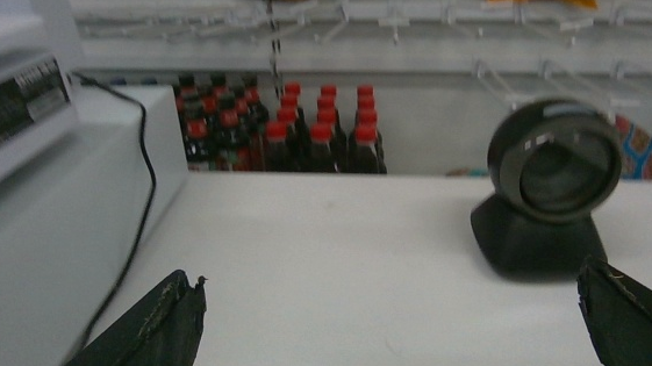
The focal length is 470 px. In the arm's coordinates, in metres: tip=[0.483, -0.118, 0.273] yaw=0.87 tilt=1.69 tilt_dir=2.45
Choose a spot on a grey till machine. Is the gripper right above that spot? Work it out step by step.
Grey till machine: pixel (29, 178)
Spot straight below the gripper: below the image
Offset right in the image ~ -0.207 m
Offset up in the image ~ 0.197 m
Image right, in the arm's axes = (cos(yaw), sin(yaw)) = (cos(0.87), sin(0.87)) = (0.645, 0.764)
Image up, in the arm's axes = (-sin(yaw), cos(yaw)) = (-0.764, 0.645)
Move = offset right * image right + offset up * image up = -0.207 * (0.645, 0.764) + 0.197 * (-0.764, 0.645) = (-0.284, -0.031) m
Goal = tip + move = (0.483, -0.118) + (-0.284, -0.031) = (0.199, -0.149) m
Length of the move = sqrt((-0.284)**2 + (-0.031)**2) = 0.286 m
Lined up (within 0.02 m)? 0.286 >= 0.02, so no
